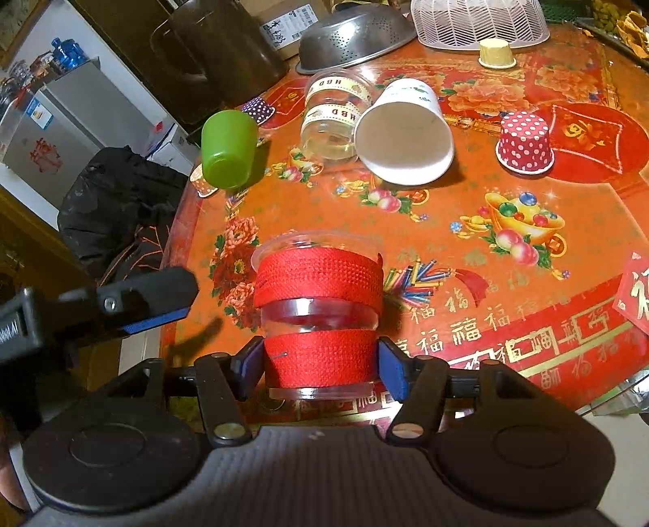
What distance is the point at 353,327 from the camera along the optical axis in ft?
0.405

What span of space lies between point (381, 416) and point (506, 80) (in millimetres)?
354

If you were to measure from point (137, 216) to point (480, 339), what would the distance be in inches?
44.43

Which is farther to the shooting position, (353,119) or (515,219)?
(353,119)

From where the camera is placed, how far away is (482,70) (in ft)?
0.878

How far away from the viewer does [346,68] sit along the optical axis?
0.410m

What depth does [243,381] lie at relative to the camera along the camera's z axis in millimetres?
99

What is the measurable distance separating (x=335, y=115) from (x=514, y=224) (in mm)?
162

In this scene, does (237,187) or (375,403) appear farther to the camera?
(237,187)

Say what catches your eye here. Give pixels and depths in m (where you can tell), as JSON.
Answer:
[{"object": "clear plastic cup", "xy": [319, 316]}, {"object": "glossy orange floral tablecloth", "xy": [507, 260], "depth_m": 0.164}]

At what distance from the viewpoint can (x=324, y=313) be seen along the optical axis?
0.120 meters

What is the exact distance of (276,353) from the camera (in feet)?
0.393

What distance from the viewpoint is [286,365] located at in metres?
0.116

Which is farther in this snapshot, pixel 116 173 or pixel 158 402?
pixel 116 173

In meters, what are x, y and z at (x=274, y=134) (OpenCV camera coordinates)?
(-0.063, -0.185, 0.378)

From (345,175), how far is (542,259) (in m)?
0.182

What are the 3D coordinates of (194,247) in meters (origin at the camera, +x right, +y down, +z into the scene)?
(-0.145, -0.026, 0.326)

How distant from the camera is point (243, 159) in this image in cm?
30.4
